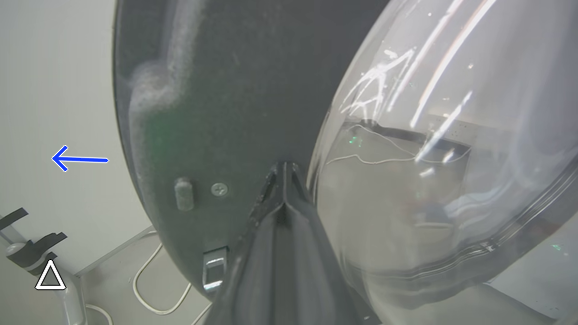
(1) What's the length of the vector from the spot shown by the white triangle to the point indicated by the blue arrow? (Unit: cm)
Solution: 33
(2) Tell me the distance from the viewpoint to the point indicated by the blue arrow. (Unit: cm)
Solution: 48
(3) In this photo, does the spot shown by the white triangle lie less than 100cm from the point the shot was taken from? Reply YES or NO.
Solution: YES
